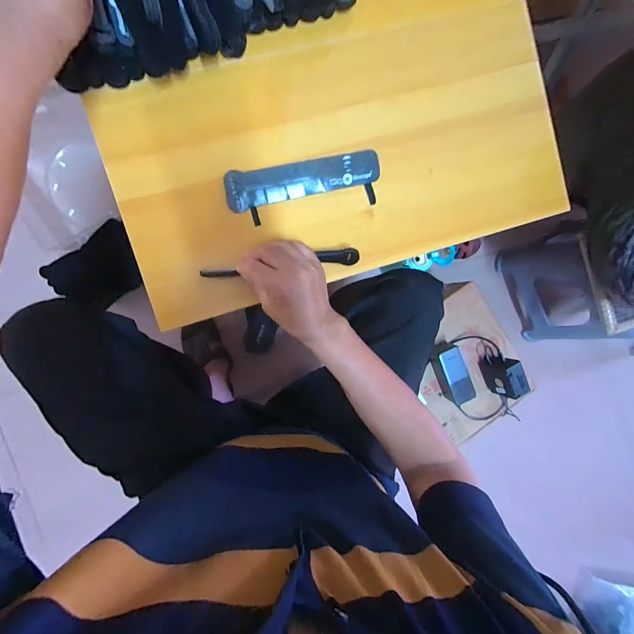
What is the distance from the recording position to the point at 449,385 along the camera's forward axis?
0.704 meters

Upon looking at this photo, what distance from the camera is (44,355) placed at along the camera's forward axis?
0.416m

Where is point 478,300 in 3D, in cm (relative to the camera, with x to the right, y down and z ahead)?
(37.7, -3.9, 73.8)

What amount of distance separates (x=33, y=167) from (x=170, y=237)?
2.344 ft

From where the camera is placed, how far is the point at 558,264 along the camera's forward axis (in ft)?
2.720

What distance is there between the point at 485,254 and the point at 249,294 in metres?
0.867

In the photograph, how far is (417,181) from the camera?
1.399ft

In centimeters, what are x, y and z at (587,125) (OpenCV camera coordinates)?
(56.9, -40.3, 66.4)

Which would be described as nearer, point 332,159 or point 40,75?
point 40,75

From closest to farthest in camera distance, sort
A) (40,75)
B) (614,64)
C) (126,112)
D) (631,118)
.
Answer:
1. (40,75)
2. (126,112)
3. (631,118)
4. (614,64)

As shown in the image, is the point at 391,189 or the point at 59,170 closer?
the point at 391,189

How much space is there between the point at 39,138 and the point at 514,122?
1027 millimetres

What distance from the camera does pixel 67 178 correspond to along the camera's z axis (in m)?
0.824

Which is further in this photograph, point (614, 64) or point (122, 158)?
point (614, 64)

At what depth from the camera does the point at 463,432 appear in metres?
0.761

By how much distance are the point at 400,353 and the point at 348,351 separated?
0.148m

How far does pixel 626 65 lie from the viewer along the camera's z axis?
572mm

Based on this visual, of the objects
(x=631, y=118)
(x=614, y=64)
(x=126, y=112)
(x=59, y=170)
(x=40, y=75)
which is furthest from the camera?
(x=59, y=170)

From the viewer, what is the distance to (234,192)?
39.1cm

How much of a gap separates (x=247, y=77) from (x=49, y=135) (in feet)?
2.311

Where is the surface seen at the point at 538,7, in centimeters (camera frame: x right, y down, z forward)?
(45.2, -63.2, 64.5)

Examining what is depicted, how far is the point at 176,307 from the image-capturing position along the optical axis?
403 mm

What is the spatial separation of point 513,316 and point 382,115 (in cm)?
85.1
